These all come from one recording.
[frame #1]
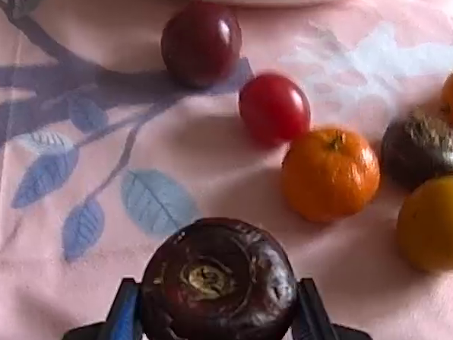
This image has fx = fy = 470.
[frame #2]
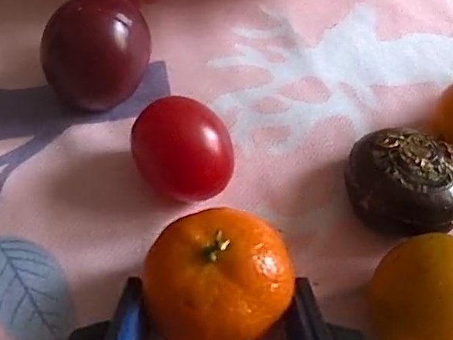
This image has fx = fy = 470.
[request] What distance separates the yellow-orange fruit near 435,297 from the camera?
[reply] Approximately 10 cm
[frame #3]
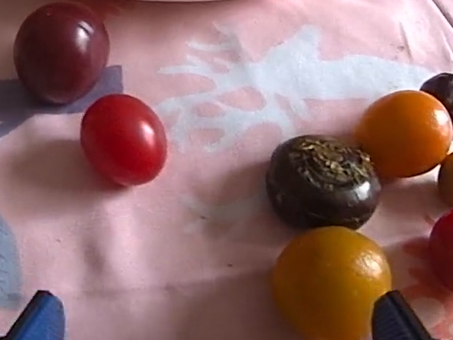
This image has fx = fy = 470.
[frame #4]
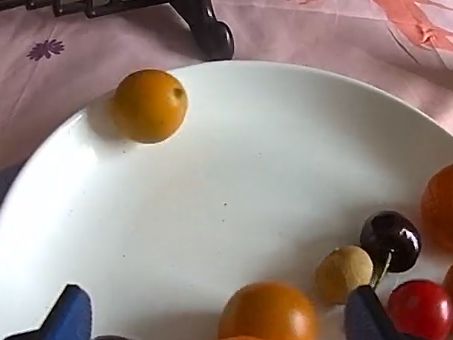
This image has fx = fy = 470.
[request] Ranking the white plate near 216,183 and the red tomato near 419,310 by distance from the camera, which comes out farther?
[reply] The white plate
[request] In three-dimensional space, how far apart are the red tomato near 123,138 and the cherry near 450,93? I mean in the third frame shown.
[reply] Approximately 14 cm
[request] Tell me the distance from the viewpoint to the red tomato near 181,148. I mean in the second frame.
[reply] Approximately 13 cm
